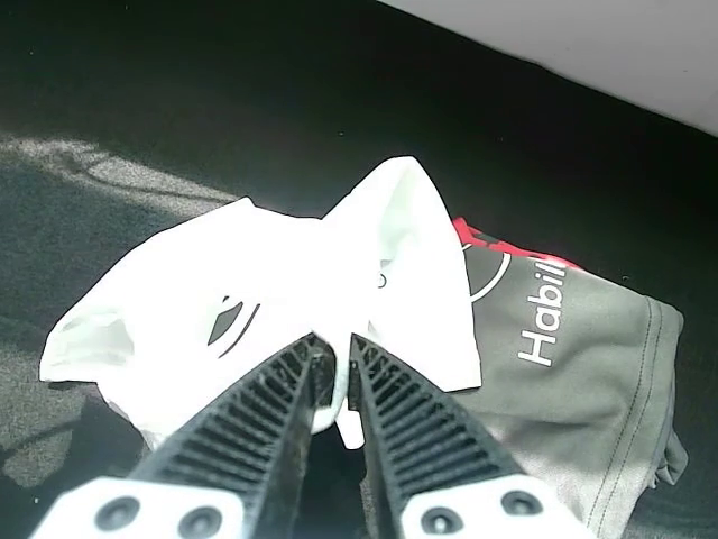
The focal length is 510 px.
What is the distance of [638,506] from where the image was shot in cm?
33.9

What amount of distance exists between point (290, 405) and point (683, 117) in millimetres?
441

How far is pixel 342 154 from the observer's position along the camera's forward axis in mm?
365

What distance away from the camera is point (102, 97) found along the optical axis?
0.348 metres

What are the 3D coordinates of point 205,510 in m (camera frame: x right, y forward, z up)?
(-0.021, 0.073, -0.036)

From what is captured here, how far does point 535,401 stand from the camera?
29.0cm

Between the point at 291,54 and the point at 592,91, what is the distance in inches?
9.40

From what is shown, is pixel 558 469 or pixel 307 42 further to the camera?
pixel 307 42

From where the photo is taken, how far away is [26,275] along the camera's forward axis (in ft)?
1.040

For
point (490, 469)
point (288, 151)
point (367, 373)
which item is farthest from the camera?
point (288, 151)

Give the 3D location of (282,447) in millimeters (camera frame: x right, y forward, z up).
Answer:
(-13, 95, -34)

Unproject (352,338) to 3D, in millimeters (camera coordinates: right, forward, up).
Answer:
(0, 139, -21)

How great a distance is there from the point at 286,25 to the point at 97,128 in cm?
15.5

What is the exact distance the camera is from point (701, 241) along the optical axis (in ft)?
1.276

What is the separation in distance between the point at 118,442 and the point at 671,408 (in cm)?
32.5

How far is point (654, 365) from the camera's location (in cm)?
30.1

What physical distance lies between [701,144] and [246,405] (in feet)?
1.466

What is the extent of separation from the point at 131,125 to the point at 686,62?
393mm

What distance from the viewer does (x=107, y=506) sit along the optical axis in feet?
0.242

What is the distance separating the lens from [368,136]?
37.1 centimetres

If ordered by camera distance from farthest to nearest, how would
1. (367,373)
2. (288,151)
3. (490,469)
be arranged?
(288,151), (367,373), (490,469)

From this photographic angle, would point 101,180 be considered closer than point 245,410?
No

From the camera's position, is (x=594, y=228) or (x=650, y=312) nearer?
(x=650, y=312)
